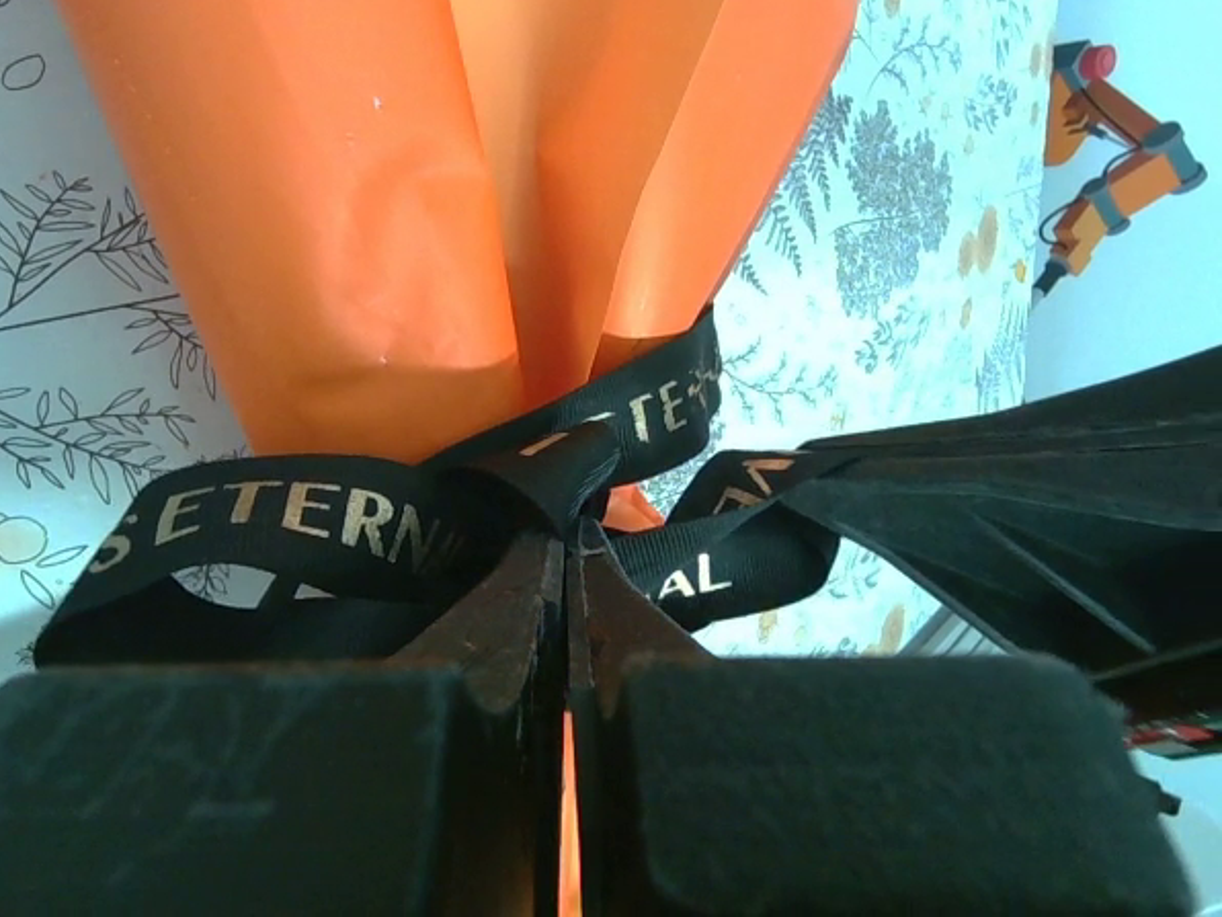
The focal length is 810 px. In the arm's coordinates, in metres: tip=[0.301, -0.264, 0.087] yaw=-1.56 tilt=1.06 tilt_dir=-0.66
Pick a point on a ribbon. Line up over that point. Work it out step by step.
Ribbon: at (302, 517)
Going straight down, the gripper lands at: (341, 476)
Gap right in the image ~ -0.048 m
Gap up in the image ~ 0.009 m, ignoring height (the point only appears below the landing spot because of the viewpoint)
Image right, in the arm's axes = (cos(yaw), sin(yaw)) = (cos(-1.56), sin(-1.56)) = (0.011, -1.000)
Image up, in the arm's axes = (-sin(yaw), cos(yaw)) = (1.000, 0.011)
Move = gap right * image right + gap up * image up = -0.048 * (0.011, -1.000) + 0.009 * (1.000, 0.011) = (0.008, 0.048) m
Target = tip + move = (0.301, -0.264) + (0.008, 0.048) = (0.309, -0.216) m
Length of the move = sqrt(0.008**2 + 0.048**2) = 0.049 m
Lined up before the move (within 0.02 m)? 0.049 >= 0.02, so no
